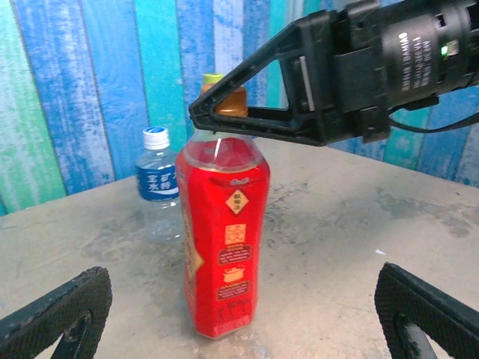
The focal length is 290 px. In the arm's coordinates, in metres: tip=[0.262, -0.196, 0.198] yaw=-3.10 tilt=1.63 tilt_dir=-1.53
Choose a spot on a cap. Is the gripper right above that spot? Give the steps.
Cap: pixel (233, 102)
Where the gripper would land: below the picture
Gap right in the picture ≈ -0.005 m
Gap up in the picture ≈ 0.110 m
Picture right, in the arm's axes = (cos(yaw), sin(yaw)) = (cos(-3.10), sin(-3.10)) = (-0.999, -0.042)
Picture up, in the arm's axes = (-sin(yaw), cos(yaw)) = (0.042, -0.999)
Move = gap right × picture right + gap up × picture up = -0.005 × (-0.999, -0.042) + 0.110 × (0.042, -0.999) = (0.010, -0.110) m
New position = tip + move = (0.262, -0.196) + (0.010, -0.110) = (0.272, -0.306) m
Length of the move = √(0.010² + (-0.110)²) = 0.110 m
Lined up (within 0.02 m)? 0.110 ≥ 0.02, so no
